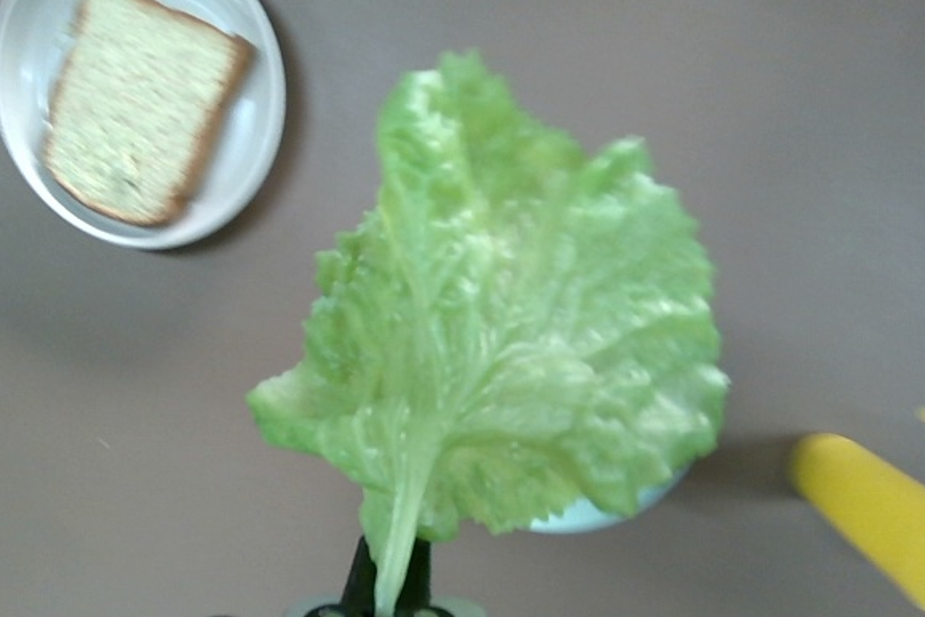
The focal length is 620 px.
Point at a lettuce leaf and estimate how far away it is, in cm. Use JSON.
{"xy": [507, 349], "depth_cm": 13.7}
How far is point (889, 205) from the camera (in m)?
0.379
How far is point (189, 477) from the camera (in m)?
0.471
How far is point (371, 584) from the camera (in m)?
0.133
